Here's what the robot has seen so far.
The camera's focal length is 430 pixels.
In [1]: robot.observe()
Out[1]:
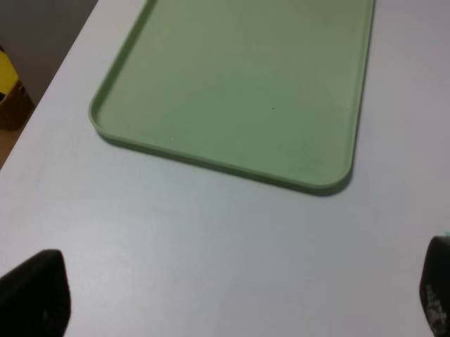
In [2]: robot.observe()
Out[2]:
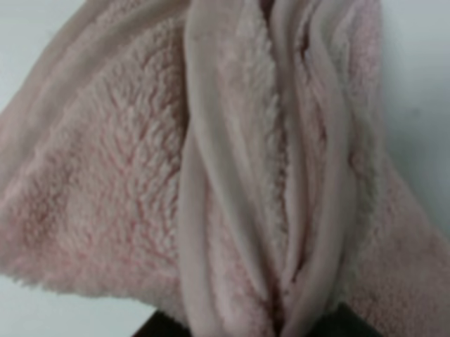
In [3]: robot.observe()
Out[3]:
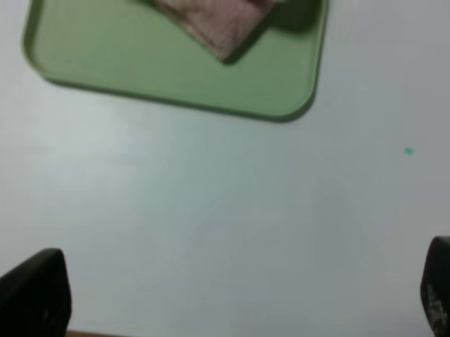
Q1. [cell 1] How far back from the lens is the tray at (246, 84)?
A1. ~18.4 inches.

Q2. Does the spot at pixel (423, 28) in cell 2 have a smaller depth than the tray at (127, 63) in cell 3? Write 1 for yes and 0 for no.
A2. 1

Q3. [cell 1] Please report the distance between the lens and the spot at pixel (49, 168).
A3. ~16.3 inches.

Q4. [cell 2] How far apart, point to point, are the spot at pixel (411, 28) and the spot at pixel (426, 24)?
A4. ~0.3 inches.

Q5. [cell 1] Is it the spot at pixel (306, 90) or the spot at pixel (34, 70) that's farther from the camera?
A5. The spot at pixel (34, 70).

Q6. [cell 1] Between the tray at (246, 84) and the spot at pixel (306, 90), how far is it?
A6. ~2.6 inches.

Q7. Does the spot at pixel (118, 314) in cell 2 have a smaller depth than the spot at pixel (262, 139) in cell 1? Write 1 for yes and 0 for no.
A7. 1

